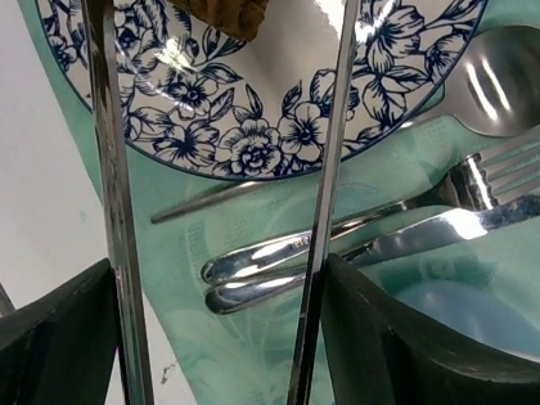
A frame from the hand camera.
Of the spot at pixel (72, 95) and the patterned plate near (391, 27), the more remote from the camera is the spot at pixel (72, 95).
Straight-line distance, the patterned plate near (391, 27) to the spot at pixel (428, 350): 183 mm.
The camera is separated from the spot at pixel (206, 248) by 276 mm.
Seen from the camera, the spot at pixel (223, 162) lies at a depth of 248 mm.
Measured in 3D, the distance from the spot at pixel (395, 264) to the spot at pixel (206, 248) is 99 mm.
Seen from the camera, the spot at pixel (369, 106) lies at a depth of 235 mm.
